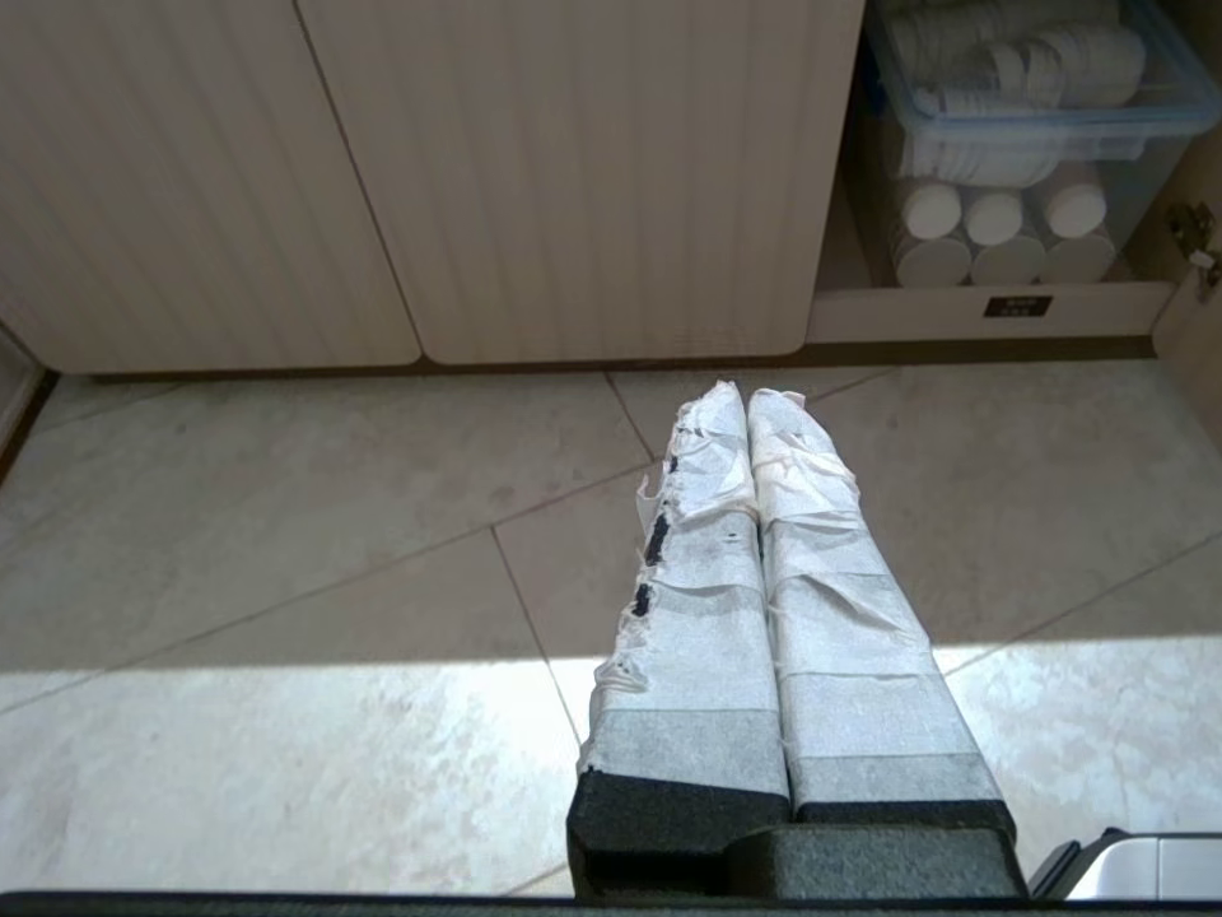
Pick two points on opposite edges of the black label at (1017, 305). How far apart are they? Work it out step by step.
Real size ~ 6.6 cm
Endpoints: (986, 307), (1047, 305)
Size in pixels = sqrt((1047 - 986)**2 + (307 - 305)**2) = 61 px
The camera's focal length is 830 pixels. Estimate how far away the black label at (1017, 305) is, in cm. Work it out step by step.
Distance = focal length * real size / size in pixels = 830 * 6.6 / 61 = 89.8 cm
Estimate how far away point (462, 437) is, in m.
0.916
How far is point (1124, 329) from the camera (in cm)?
92.5
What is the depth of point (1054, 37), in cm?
83.1
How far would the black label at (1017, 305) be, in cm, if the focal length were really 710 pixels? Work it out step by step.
Distance = focal length * real size / size in pixels = 710 * 6.6 / 61 = 76.8 cm
